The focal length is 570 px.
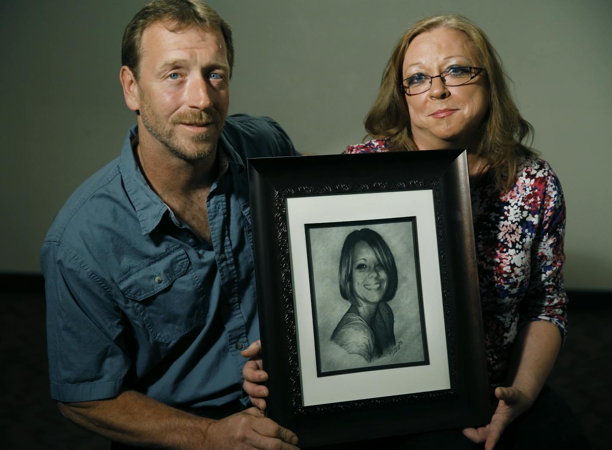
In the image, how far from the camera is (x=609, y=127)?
10.2ft

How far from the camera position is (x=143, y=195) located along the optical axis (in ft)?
4.38

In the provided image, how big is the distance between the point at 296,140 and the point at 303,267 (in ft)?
7.35

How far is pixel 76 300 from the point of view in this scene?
131 centimetres

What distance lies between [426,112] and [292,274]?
538 millimetres

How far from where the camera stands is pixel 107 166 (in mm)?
1461

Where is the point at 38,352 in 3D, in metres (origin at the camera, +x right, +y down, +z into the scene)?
(-1.48, 0.70, 3.13)

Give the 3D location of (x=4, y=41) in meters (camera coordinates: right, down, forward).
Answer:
(-1.80, -1.10, 3.38)

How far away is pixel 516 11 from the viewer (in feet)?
9.82

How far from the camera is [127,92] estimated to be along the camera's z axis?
1407mm

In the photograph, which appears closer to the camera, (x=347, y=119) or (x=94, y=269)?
(x=94, y=269)

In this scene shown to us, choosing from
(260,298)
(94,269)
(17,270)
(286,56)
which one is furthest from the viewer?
(17,270)

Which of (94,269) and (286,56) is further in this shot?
(286,56)

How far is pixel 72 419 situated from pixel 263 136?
94 cm

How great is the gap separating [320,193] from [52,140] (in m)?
2.94

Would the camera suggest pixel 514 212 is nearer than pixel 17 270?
Yes

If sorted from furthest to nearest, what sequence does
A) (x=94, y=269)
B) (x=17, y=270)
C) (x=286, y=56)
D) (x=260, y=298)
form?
(x=17, y=270) > (x=286, y=56) > (x=94, y=269) > (x=260, y=298)

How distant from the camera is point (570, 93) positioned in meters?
3.09

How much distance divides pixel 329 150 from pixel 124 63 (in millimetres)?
1944

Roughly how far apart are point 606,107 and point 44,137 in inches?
130

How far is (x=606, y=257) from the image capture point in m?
3.31

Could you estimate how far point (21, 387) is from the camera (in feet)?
9.25

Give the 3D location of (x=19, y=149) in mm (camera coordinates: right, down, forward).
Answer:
(-1799, -477, 3561)
